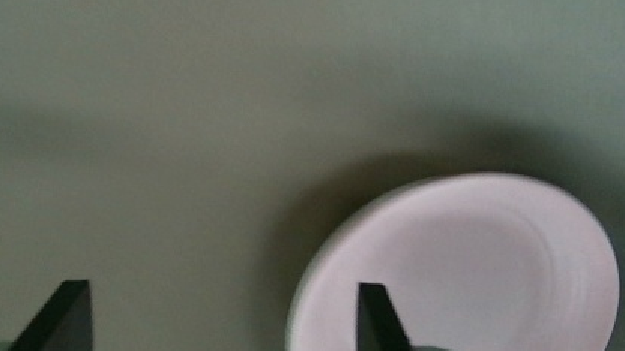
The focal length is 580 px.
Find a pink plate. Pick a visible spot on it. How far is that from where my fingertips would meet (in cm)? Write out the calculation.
Where the fingertips would meet: at (222, 328), depth ≈ 16.4 cm
Pink plate: at (496, 266), depth ≈ 33.7 cm
Forward = object depth - fingertip depth = 33.7 - 16.4 = 17.3 cm
Right of the fingertips ≈ 14.8 cm
Down from the fingertips ≈ 3.0 cm
Total distance = √(forward² + right² + down²) = √(17.3² + 14.8² + 3.0²) = 23.0 cm
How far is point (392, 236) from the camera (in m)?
0.324
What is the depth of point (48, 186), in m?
0.322
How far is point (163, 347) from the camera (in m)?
0.349
